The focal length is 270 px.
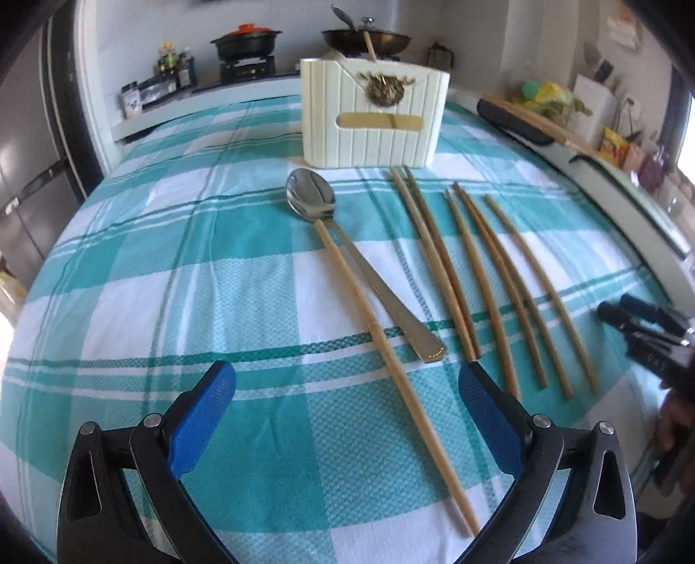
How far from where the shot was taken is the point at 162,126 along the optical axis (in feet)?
1.61

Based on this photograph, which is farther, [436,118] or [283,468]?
[436,118]

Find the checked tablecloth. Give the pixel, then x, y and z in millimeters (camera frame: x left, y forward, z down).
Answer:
[174,269], at (133, 179, -14)

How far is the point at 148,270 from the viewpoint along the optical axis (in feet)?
0.58

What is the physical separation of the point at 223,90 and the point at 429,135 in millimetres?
577

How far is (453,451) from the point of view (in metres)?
0.11

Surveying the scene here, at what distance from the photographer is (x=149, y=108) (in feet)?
1.66

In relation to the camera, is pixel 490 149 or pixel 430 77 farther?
pixel 490 149

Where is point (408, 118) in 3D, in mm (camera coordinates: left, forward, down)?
(-68, 243, -183)

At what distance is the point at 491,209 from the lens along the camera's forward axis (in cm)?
25.1

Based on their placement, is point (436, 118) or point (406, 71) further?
point (436, 118)

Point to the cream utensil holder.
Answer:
(374, 117)

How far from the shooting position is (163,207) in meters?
0.23

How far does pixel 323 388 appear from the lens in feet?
0.43

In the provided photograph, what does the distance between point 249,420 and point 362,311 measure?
89 mm

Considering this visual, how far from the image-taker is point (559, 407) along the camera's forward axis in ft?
0.38

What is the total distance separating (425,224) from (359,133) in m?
0.13

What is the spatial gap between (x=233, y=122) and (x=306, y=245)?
42.0cm

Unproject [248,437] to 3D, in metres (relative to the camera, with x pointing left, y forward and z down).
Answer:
(0.047, 0.111, 0.073)

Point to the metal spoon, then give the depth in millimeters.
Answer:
(375,280), 175 millimeters
